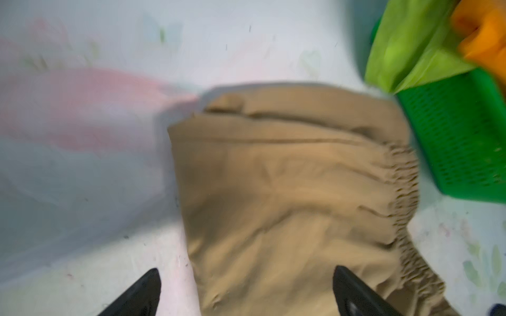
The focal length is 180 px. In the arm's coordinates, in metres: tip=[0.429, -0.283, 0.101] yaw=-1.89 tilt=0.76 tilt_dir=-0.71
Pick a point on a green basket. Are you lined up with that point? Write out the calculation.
Green basket: at (454, 109)
Where the gripper would land, going straight down: (217, 249)
Gap right in the picture ≈ 0.293 m
Gap up in the picture ≈ 0.153 m
Picture right, in the arm's axes = (cos(yaw), sin(yaw)) = (cos(-1.89), sin(-1.89)) = (-0.314, -0.949)
Picture up, in the arm's axes = (-sin(yaw), cos(yaw)) = (0.949, -0.314)
Move = gap right × picture right + gap up × picture up = 0.293 × (-0.314, -0.949) + 0.153 × (0.949, -0.314) = (0.053, -0.326) m
Goal = tip + move = (0.429, -0.283) + (0.053, -0.326) = (0.482, -0.609) m
Length of the move = √(0.053² + (-0.326)²) = 0.330 m
Lined up (within 0.02 m)? 0.330 ≥ 0.02, so no
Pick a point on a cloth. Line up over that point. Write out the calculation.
Cloth: at (296, 161)
Where the gripper would land, going straight down: (217, 249)
Gap right in the picture ≈ 0.082 m
Gap up in the picture ≈ 0.081 m
Picture right, in the arm's axes = (cos(yaw), sin(yaw)) = (cos(-1.89), sin(-1.89)) = (-0.314, -0.949)
Picture up, in the arm's axes = (-sin(yaw), cos(yaw)) = (0.949, -0.314)
Move = gap right × picture right + gap up × picture up = 0.082 × (-0.314, -0.949) + 0.081 × (0.949, -0.314) = (0.051, -0.103) m
Goal = tip + move = (0.429, -0.283) + (0.051, -0.103) = (0.480, -0.386) m
Length of the move = √(0.051² + (-0.103)²) = 0.115 m
Lined up before the move (within 0.02 m)? 0.115 ≥ 0.02, so no
